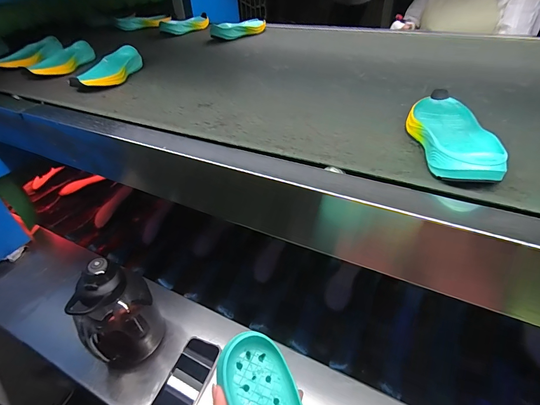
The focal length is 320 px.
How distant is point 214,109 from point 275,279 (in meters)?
0.458

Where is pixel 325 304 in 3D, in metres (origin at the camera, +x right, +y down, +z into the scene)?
(0.130, 0.239, 0.736)

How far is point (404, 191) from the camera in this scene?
1.107 ft

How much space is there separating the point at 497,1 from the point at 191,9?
1.081 m

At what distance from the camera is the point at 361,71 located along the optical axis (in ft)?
2.127

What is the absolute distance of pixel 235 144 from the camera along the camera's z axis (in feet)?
1.444

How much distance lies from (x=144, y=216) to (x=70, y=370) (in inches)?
24.75

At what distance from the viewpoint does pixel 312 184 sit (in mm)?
342

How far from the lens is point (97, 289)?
1.701ft

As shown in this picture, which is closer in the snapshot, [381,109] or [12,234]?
[381,109]

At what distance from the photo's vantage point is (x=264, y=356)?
0.333m

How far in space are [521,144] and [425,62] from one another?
347 mm

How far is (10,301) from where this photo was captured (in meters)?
0.765

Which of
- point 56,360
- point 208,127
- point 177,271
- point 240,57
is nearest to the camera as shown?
point 208,127

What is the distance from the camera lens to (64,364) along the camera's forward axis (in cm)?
62.7

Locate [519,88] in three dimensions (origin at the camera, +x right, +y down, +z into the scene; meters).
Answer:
(0.424, -0.194, 0.537)

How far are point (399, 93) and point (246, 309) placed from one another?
573 millimetres

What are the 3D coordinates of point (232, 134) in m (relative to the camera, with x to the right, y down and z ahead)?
(-0.054, -0.099, 0.460)

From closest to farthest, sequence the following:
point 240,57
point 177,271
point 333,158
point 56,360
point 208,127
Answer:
1. point 333,158
2. point 208,127
3. point 56,360
4. point 240,57
5. point 177,271

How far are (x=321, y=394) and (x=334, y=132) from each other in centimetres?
46.3

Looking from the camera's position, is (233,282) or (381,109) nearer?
(381,109)

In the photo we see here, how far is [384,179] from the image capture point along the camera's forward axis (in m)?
0.357

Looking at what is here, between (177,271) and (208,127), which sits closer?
(208,127)
